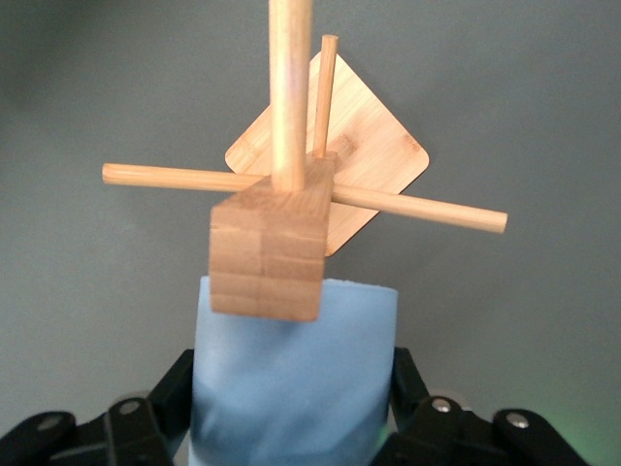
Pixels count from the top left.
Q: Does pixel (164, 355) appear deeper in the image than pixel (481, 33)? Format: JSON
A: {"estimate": true}
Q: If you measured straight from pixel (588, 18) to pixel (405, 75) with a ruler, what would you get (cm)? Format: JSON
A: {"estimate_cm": 18.4}
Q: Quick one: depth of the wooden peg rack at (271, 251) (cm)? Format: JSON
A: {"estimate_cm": 8.1}
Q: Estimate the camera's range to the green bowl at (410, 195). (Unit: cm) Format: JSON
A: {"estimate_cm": null}
